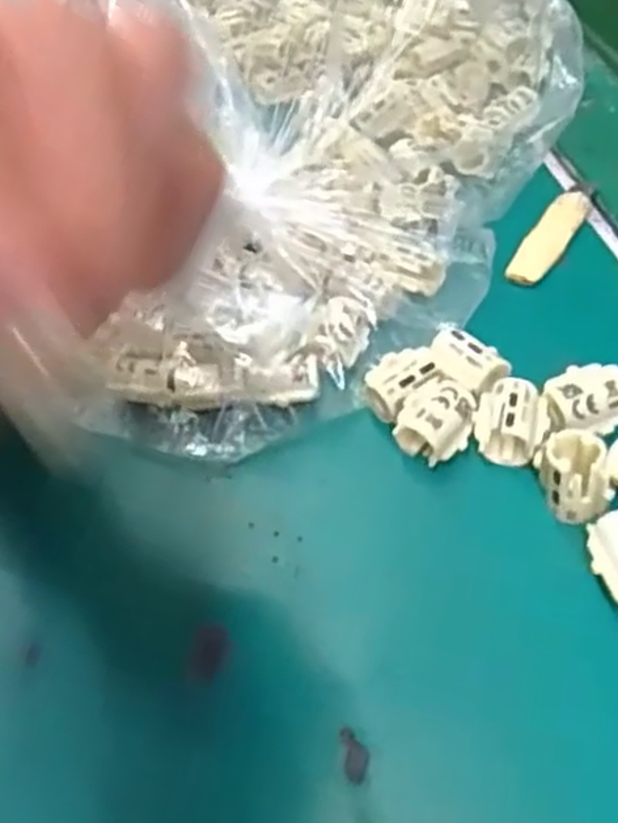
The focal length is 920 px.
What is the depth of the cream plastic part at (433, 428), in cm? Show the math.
Edges: (433, 379), (433, 467)
Real span ≈ 2.5 cm
Apparent span = 467 − 379 = 88 px
Distance from the camera = focal length × real span ÷ apparent span = 920 × 2.5 ÷ 88 = 26.1 cm
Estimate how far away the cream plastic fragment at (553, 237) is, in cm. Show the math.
Edges: (585, 192), (514, 283)
Real span ≈ 4.1 cm
Apparent span = √((585 − 514)² + (283 − 192)²) = 115 px
Distance from the camera = focal length × real span ÷ apparent span = 920 × 4.1 ÷ 115 = 32.8 cm
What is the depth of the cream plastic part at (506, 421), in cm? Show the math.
Edges: (511, 376), (511, 467)
Real span ≈ 2.5 cm
Apparent span = 467 − 376 = 91 px
Distance from the camera = focal length × real span ÷ apparent span = 920 × 2.5 ÷ 91 = 25.3 cm
